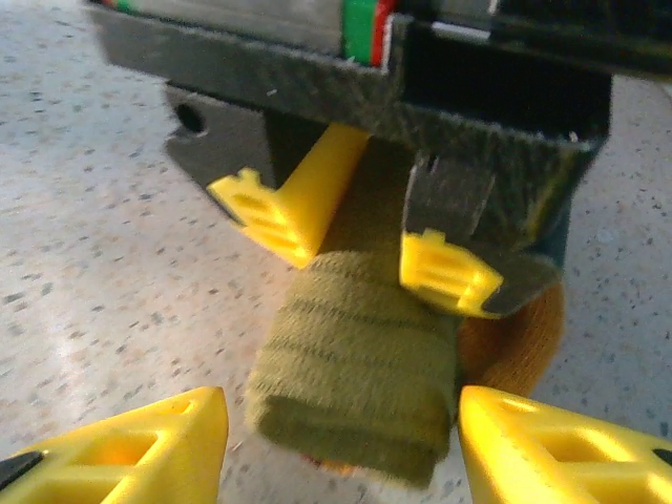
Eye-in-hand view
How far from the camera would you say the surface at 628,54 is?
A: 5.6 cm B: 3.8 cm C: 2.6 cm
B
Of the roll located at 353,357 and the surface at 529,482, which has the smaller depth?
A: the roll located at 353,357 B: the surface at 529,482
B
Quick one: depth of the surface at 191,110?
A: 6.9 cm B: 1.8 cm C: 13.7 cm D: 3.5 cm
A
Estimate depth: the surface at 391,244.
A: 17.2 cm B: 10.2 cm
B
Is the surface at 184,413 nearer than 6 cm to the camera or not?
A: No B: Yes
A
